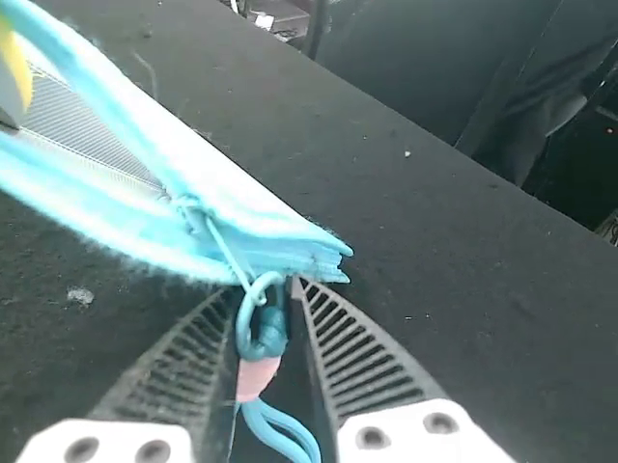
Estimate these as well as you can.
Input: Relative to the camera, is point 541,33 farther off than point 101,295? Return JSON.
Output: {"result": true}
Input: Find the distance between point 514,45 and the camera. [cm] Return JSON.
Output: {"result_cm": 53.4}
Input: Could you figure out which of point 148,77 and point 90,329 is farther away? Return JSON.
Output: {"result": "point 148,77"}
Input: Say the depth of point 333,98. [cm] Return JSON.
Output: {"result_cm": 44.7}
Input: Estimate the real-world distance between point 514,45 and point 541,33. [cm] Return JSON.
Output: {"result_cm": 3.2}
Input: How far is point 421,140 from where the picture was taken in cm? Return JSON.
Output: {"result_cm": 42.5}
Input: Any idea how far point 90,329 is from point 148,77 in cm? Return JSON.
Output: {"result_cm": 26.0}
